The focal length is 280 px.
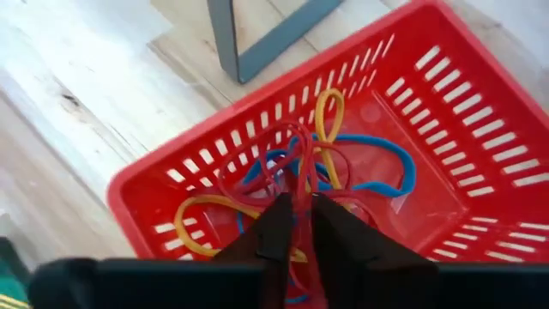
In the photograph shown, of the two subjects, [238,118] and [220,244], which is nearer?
[238,118]

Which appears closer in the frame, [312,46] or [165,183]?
[165,183]

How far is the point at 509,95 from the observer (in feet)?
0.368

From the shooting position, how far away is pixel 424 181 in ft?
0.512

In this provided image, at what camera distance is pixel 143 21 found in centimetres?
17.1

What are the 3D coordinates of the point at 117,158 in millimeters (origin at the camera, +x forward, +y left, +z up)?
(150, 85, -2)

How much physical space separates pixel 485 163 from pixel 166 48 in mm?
184

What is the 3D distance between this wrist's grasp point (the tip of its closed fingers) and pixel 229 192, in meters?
0.041

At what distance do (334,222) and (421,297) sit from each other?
0.039m

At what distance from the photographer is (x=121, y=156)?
0.492ft

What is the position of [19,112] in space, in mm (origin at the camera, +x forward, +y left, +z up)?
(151, 140, 23)

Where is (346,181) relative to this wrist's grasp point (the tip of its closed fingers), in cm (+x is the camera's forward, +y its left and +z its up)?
(4.3, -2.8, 0.4)

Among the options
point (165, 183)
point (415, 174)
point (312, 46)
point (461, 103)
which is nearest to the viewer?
point (165, 183)

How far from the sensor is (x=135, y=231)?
8.7 cm

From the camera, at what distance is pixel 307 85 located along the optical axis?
4.48 inches

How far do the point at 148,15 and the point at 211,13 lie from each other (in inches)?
3.14

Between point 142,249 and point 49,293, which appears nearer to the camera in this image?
point 49,293

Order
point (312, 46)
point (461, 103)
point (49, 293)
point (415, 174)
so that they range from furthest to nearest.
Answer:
point (312, 46), point (415, 174), point (461, 103), point (49, 293)

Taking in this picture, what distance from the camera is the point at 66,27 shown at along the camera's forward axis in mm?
166

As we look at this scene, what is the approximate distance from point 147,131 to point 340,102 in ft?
0.343

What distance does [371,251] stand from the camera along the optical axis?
0.061 m

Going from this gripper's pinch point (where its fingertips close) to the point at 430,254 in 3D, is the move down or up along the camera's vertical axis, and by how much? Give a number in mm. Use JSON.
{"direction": "down", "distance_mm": 32}

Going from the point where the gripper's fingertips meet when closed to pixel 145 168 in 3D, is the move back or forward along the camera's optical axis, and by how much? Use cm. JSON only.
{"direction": "back", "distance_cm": 1.7}

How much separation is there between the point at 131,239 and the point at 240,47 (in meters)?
0.128

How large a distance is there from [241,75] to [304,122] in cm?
5.2

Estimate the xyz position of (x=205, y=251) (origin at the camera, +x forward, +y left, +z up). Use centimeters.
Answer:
(11.1, 2.8, -3.8)

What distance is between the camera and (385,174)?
156mm
